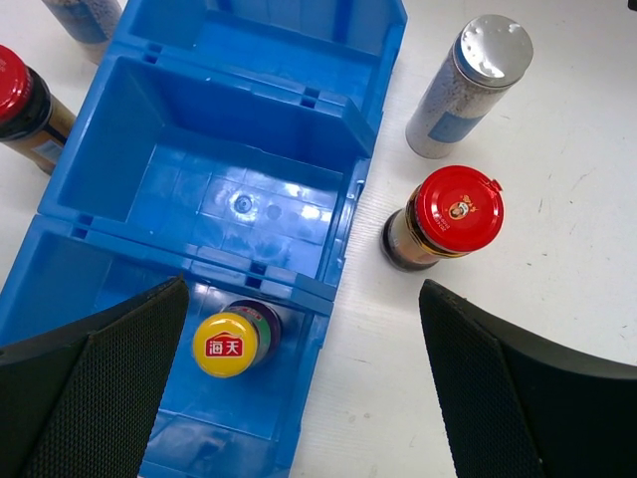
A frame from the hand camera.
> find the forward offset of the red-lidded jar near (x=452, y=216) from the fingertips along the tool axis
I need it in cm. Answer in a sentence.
In the pointing direction, the distance still to close between the jaws and the red-lidded jar near (x=452, y=216) is 11.3 cm.
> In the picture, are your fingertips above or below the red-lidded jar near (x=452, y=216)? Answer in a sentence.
In the picture, the fingertips are below the red-lidded jar near (x=452, y=216).
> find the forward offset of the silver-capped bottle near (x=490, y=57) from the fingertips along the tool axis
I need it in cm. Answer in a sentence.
In the pointing direction, the distance still to close between the jaws and the silver-capped bottle near (x=490, y=57) is 21.4 cm.
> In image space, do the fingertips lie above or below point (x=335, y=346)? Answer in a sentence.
In the picture, the fingertips are above point (x=335, y=346).
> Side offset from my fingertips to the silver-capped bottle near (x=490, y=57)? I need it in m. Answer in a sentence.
The arm's lateral step to align the jaws with the silver-capped bottle near (x=490, y=57) is 0.135 m right.
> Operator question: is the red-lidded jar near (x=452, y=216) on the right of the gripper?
Yes.
